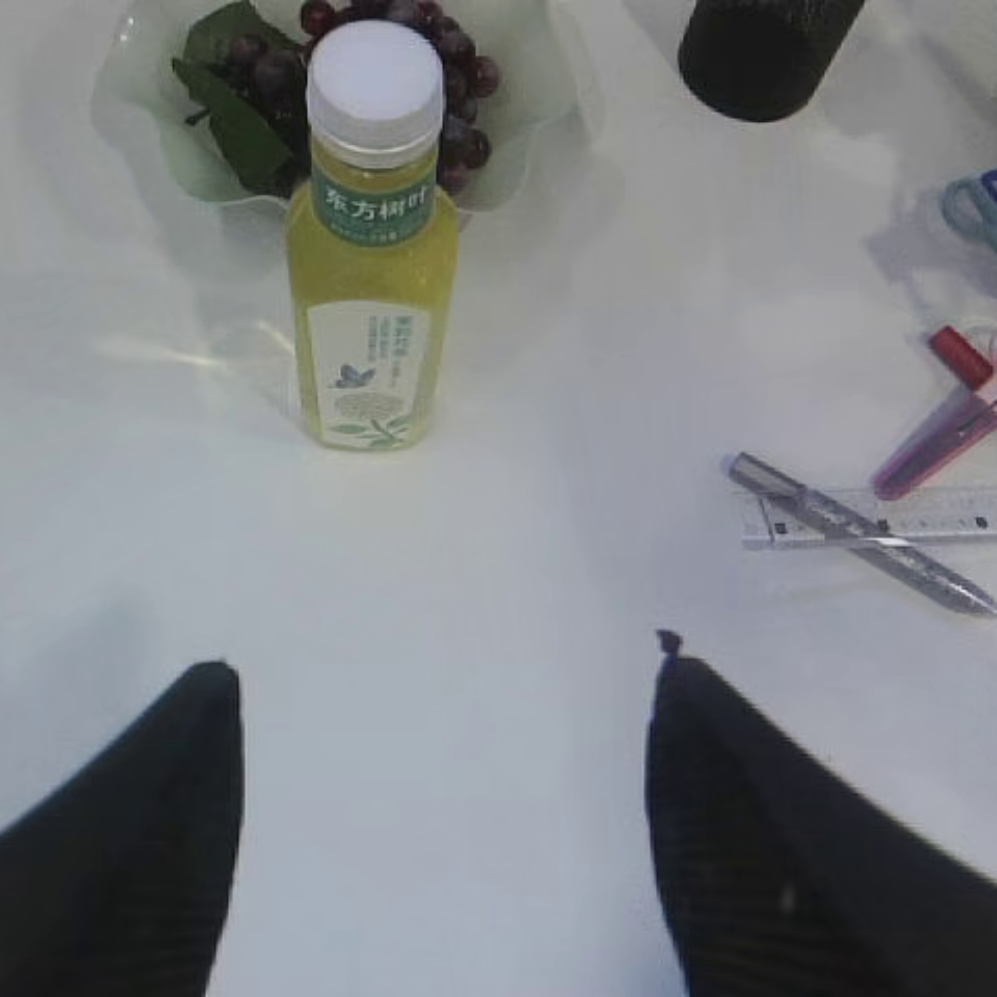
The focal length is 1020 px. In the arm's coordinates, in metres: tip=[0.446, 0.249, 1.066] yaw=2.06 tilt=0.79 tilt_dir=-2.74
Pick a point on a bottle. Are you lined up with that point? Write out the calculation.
Bottle: pixel (372, 227)
Where the gripper would land if it went straight down: (364, 860)
Offset right in the image: about -0.009 m
Offset up in the image: about 0.183 m
Image right, in the arm's axes = (cos(yaw), sin(yaw)) = (cos(2.06), sin(2.06)) = (-0.470, 0.883)
Image up, in the arm's axes = (-sin(yaw), cos(yaw)) = (-0.883, -0.470)
Move = offset right * image right + offset up * image up = -0.009 * (-0.470, 0.883) + 0.183 * (-0.883, -0.470) = (-0.157, -0.094) m
New position = tip + move = (0.446, 0.249) + (-0.157, -0.094) = (0.289, 0.155) m
Length of the move = sqrt((-0.157)^2 + (-0.094)^2) = 0.183 m
Lined up (within 0.02 m)? 0.183 >= 0.02, so no
